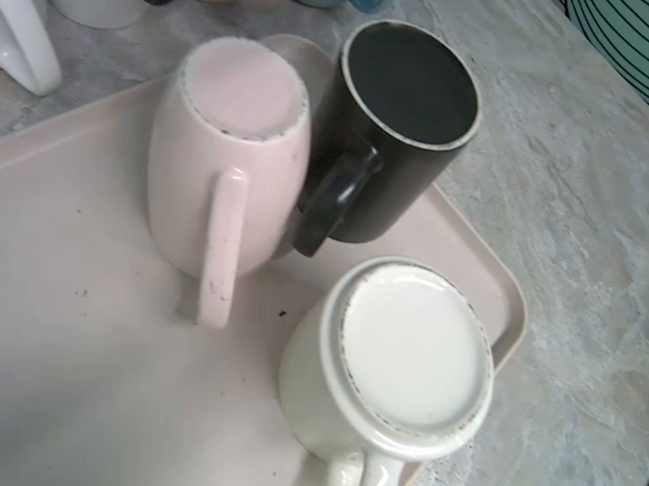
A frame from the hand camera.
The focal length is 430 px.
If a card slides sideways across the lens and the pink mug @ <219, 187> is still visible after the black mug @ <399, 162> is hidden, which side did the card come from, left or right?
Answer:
Right.
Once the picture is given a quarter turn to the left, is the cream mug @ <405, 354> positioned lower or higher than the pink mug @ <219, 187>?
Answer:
Higher.
